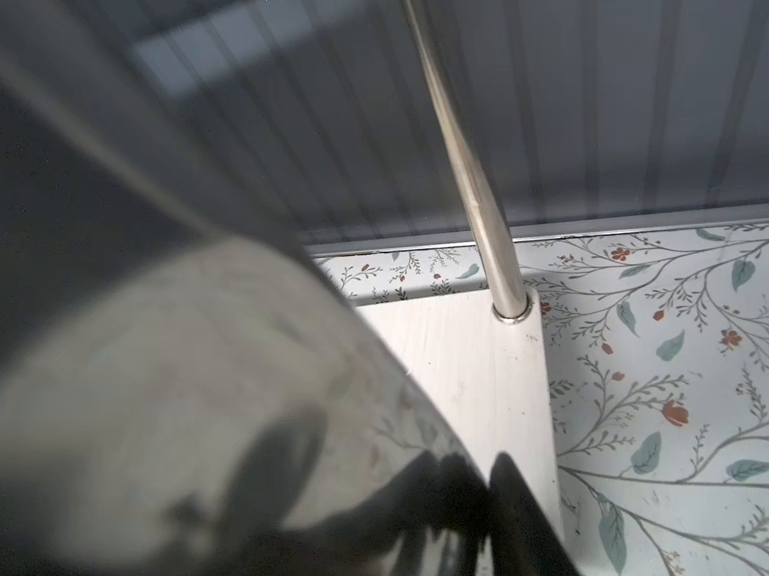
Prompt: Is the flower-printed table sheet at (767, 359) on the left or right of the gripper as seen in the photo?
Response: The answer is right.

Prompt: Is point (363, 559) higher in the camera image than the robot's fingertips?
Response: No.

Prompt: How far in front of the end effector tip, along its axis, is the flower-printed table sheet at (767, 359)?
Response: About 14.3 centimeters.

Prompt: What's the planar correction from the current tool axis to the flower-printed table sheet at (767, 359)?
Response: Move the gripper 23.9 centimeters to the right and 8.9 centimeters down.

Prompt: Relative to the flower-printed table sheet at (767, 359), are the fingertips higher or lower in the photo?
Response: The fingertips are lower in the photo.

